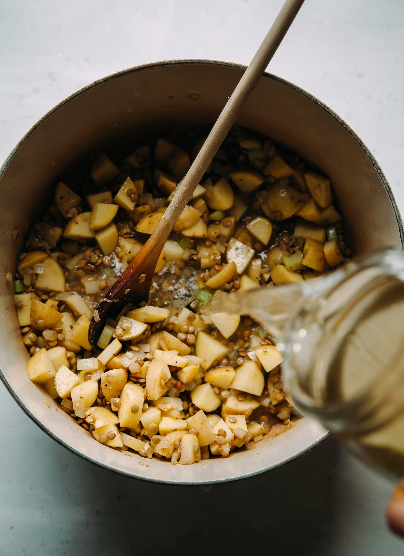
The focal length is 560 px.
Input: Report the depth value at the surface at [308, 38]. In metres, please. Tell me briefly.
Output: Somewhere near 0.372 m.
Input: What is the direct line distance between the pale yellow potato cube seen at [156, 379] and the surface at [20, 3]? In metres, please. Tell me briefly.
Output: About 0.264 m.
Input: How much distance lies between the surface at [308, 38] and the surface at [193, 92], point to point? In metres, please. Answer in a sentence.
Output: My estimate is 0.098 m.
